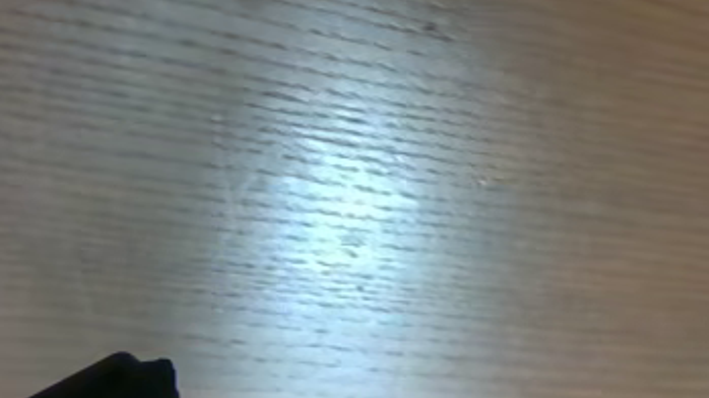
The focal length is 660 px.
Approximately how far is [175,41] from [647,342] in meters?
0.170

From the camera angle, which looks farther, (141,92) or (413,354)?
(413,354)

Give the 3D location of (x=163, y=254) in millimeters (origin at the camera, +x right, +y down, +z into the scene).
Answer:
(-47, 14, 181)

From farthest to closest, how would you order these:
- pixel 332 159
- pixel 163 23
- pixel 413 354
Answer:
pixel 413 354, pixel 332 159, pixel 163 23

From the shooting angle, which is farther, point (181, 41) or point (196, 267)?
point (196, 267)

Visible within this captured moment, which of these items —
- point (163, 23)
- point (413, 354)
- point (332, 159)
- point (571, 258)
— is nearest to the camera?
point (163, 23)

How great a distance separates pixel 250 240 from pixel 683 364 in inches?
6.09

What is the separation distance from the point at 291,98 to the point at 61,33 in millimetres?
47

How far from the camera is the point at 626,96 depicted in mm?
155

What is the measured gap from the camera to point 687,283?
19.5 cm

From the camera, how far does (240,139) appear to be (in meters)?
0.160

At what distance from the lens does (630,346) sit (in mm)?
212

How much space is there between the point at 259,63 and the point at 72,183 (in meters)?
0.054

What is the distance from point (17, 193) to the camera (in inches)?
6.62

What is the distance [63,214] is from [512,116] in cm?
11.0

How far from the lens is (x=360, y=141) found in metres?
0.161

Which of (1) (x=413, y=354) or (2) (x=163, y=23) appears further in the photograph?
(1) (x=413, y=354)

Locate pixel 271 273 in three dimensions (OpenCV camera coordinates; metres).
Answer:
(-0.021, 0.020, 0.186)

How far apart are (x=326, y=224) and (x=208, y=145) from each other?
3.6 centimetres

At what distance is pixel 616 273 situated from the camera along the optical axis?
19.1cm

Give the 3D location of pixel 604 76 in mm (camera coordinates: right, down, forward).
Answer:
(60, -30, 151)

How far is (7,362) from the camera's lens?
0.663 feet

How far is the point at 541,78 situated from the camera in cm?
15.1
